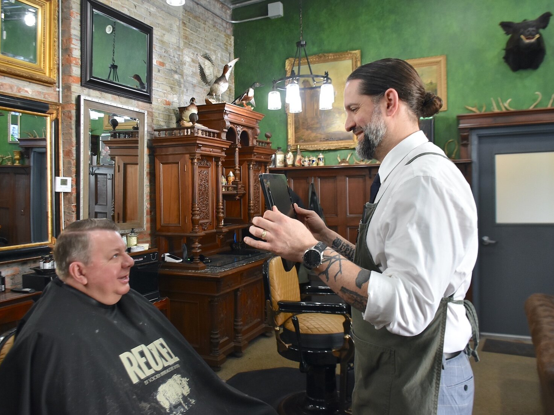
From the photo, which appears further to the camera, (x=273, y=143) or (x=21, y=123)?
(x=273, y=143)

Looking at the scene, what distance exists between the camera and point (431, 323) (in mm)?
1197

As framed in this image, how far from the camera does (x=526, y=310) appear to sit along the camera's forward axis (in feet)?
10.8

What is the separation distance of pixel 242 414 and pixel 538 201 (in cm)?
442

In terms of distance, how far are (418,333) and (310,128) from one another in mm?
5030

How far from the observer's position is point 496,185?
5119mm

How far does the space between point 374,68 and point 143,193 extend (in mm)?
3342

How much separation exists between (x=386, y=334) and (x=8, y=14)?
3281mm

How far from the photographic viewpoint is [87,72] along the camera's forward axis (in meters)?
3.60

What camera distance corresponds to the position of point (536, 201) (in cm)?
499

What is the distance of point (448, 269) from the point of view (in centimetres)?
106

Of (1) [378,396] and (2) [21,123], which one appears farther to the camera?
(2) [21,123]

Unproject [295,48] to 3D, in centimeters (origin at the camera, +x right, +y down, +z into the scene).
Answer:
(25, -219, 602)

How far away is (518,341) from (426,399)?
4.60 metres

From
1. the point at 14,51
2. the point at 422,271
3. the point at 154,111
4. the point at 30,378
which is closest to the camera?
the point at 422,271

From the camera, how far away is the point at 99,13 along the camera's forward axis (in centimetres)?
375

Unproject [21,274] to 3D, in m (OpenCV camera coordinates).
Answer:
(-1.87, 0.49, 3.18)

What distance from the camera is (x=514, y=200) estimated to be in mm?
5063

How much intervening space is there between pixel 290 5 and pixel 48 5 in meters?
3.54

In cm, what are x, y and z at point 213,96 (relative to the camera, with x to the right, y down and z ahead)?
(-71, -125, 492)

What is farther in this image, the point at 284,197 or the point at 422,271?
the point at 284,197

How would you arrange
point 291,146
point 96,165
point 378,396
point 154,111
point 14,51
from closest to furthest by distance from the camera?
1. point 378,396
2. point 14,51
3. point 96,165
4. point 154,111
5. point 291,146

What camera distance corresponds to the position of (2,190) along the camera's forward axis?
301 centimetres
